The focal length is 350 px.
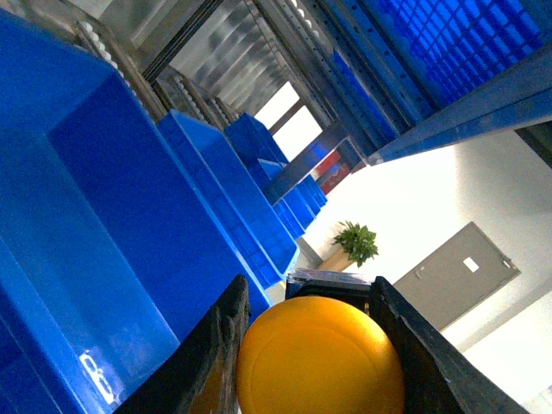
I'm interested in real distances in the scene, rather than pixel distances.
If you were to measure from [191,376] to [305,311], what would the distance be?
0.095ft

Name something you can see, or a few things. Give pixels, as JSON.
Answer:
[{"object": "potted plant", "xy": [355, 244]}, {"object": "grey door", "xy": [457, 274]}]

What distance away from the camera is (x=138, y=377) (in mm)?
442

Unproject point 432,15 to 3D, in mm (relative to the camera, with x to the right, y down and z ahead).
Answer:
(164, -206, 357)

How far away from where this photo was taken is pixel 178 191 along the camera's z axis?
498 millimetres

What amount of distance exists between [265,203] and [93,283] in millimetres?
541

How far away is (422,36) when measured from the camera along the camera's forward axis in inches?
15.80

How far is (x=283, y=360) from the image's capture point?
77mm

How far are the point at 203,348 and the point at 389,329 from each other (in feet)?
0.147

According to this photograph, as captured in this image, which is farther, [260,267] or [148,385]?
[260,267]

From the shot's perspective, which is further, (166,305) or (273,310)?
(166,305)

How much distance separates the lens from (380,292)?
0.091 m

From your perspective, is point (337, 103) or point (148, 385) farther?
point (337, 103)

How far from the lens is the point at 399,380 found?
0.076 metres

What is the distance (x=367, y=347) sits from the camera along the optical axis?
0.248 feet

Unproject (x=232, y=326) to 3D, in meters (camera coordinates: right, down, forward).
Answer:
(-0.010, 0.026, 0.078)

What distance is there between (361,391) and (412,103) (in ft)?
1.496

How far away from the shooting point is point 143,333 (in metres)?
0.486
